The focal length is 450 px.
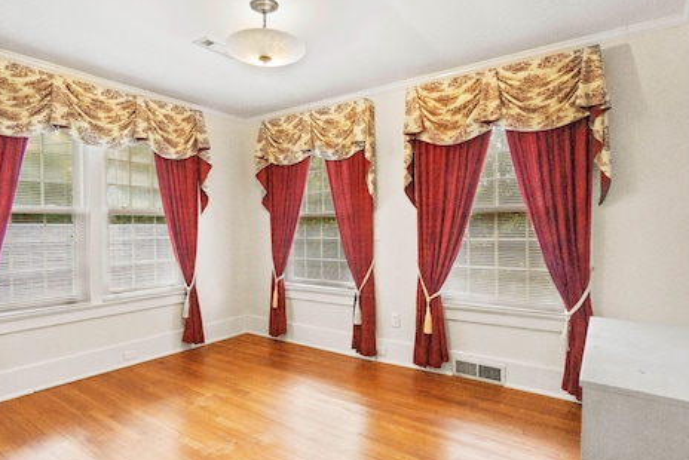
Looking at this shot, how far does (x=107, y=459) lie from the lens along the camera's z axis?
2371 millimetres

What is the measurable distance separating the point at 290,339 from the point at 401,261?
1591mm

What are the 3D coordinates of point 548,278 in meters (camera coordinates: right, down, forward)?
(1.53, 0.37, 3.57)

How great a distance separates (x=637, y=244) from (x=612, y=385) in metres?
1.97

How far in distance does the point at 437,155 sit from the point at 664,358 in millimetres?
2314

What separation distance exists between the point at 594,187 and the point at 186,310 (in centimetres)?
367

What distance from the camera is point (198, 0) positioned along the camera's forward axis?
2556 millimetres

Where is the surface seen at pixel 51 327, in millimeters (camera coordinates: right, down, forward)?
(-2375, 787, 3351)

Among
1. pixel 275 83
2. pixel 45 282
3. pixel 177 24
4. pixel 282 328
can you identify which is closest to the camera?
pixel 177 24

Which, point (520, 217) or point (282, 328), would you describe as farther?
point (282, 328)

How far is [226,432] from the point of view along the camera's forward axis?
8.98 ft

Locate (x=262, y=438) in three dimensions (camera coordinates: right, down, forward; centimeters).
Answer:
(-52, 129, 268)

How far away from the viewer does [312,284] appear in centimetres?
478

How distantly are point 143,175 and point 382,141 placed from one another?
7.57 feet

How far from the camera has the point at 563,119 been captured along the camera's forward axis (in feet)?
10.9

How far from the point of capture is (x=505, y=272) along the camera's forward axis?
3.74 m

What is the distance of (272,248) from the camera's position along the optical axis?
193 inches

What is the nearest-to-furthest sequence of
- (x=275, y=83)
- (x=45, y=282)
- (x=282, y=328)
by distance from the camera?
(x=45, y=282) < (x=275, y=83) < (x=282, y=328)

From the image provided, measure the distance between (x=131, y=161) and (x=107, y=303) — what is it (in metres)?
1.34

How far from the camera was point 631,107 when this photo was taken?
325 cm

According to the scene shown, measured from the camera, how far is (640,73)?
127 inches
